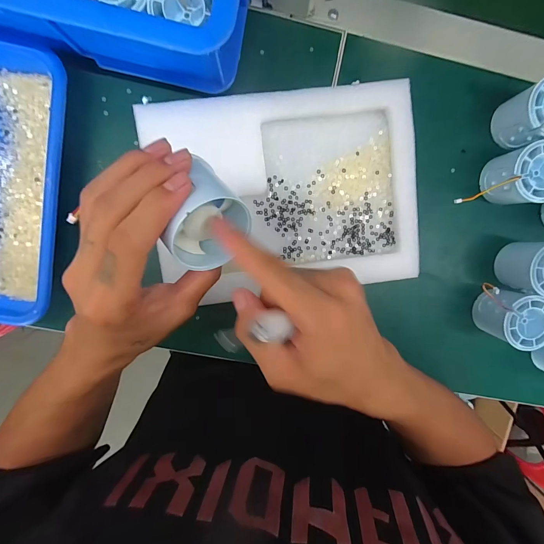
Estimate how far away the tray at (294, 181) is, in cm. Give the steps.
Edge pixels: (138, 142), (414, 142)
Actual span ≈ 27.4 cm
Span in the image = 414 - 138 = 276 px
Focal length ≈ 300 px
Depth = focal length × actual span / span in the image = 300 × 27.4 / 276 = 29.8 cm
